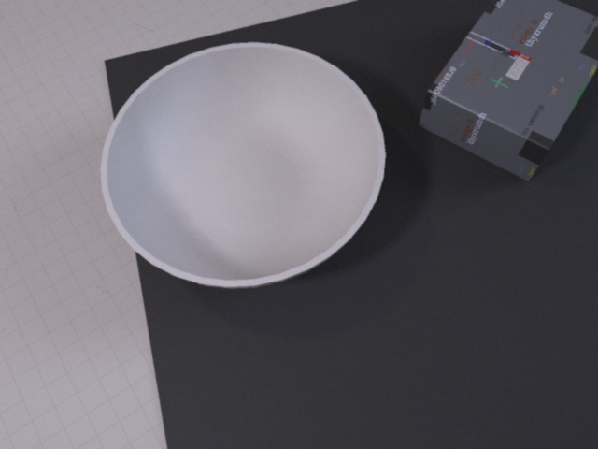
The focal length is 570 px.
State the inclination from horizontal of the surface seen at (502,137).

Roughly 90 deg.

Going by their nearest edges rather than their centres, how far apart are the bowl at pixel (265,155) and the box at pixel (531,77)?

Roughly 36 millimetres.

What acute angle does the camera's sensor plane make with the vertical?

Roughly 65 deg.

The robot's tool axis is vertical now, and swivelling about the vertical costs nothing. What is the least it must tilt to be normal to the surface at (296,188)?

Roughly 0 deg.

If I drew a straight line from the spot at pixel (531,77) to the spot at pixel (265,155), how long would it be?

Roughly 148 millimetres.

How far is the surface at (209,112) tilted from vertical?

Roughly 48 deg.

